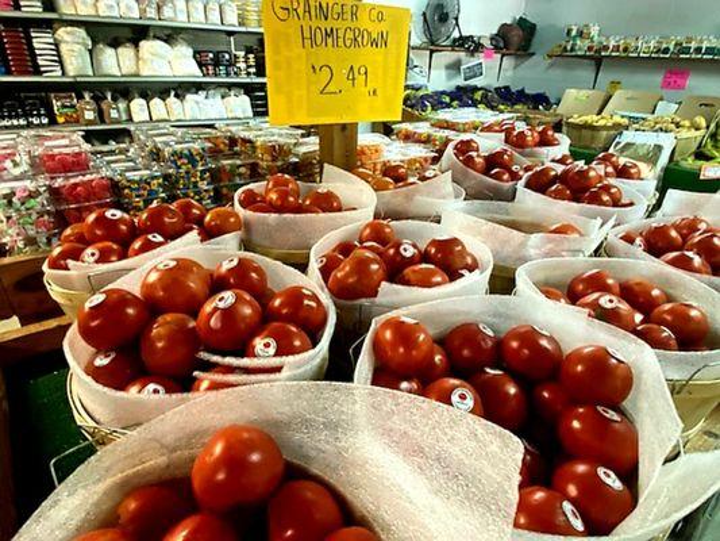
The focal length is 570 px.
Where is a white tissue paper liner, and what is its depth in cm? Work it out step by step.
Location: (160, 403)
Endpoints: (76, 387), (330, 300)
Size in the image = √((330 - 76)² + (387 - 300)²) = 268 px
Actual size ≈ 27.2 cm
Distance from the camera = focal length · actual size / size in the image = 570 · 27.2 / 268 = 57.9 cm
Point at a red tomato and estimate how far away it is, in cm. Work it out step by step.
Location: (237, 468)
Endpoints: (195, 495), (276, 444)
Size in the image = √((276 - 195)² + (495 - 444)²) = 96 px
Actual size ≈ 8.0 cm
Distance from the camera = focal length · actual size / size in the image = 570 · 8.0 / 96 = 47.5 cm
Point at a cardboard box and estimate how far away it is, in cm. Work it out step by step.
Location: (632, 102)
Endpoints: (605, 106), (661, 98)
Size in the image = √((661 - 605)² + (106 - 98)²) = 57 px
Actual size ≈ 30.7 cm
Distance from the camera = focal length · actual size / size in the image = 570 · 30.7 / 57 = 307.0 cm
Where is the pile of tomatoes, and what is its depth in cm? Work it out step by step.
Location: (534, 411)
Endpoints: (391, 317), (634, 501)
Size in the image = √((634 - 391)² + (501 - 317)²) = 305 px
Actual size ≈ 33.0 cm
Distance from the camera = focal length · actual size / size in the image = 570 · 33.0 / 305 = 61.7 cm
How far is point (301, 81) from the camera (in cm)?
87.6
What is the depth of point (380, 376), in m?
0.640
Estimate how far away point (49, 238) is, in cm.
108.2
